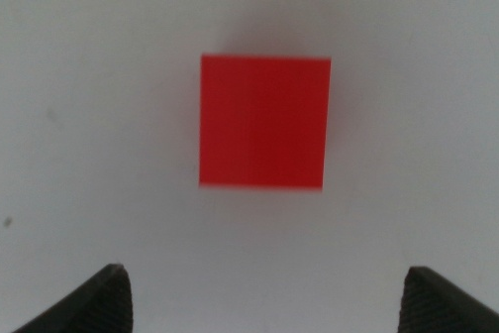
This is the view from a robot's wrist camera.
the red cube forward distance from tips along the gripper's axis: 69 millimetres
the red cube vertical misalignment, end effector frame: Up: 31 millimetres
